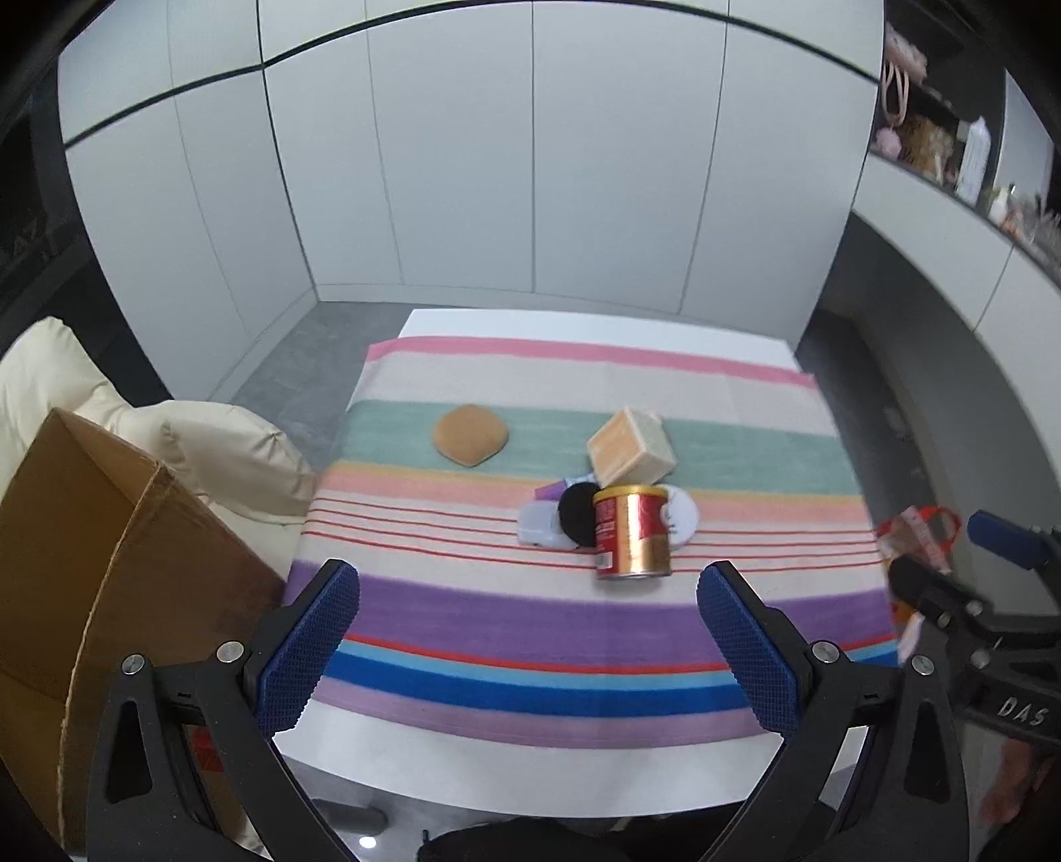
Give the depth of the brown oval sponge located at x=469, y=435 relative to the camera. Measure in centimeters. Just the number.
37.3
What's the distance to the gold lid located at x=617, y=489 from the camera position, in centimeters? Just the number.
27.6
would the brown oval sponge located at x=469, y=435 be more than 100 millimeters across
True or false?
false
